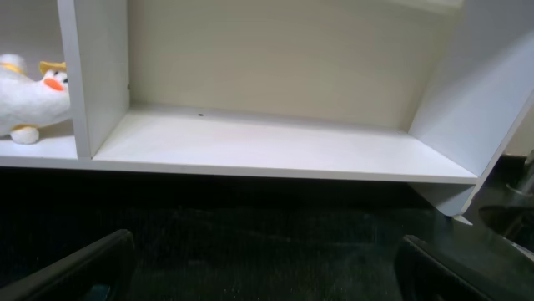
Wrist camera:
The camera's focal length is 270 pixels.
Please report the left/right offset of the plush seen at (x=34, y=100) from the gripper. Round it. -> Left 25 cm
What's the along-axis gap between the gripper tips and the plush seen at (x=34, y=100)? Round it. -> Around 20 cm
